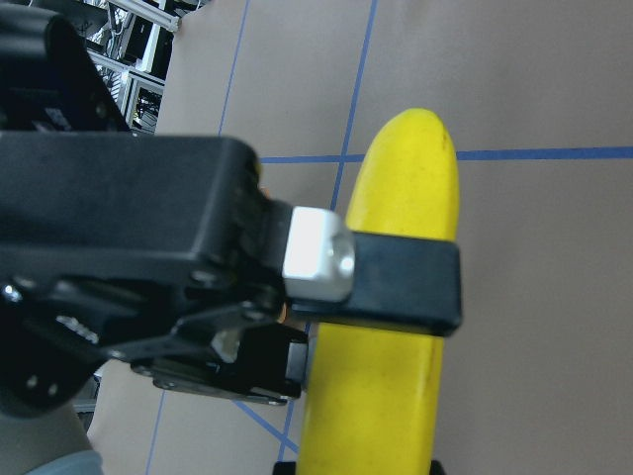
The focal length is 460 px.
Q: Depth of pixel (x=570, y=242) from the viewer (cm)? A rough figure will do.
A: about 39 centimeters
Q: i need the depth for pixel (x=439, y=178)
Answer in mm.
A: about 154 millimeters
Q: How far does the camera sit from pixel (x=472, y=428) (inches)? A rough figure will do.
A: about 17 inches
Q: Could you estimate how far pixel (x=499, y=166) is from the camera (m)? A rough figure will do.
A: about 0.46 meters
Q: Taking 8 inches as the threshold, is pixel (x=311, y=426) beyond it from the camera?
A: no
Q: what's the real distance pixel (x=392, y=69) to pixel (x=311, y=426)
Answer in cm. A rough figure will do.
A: about 54 centimeters
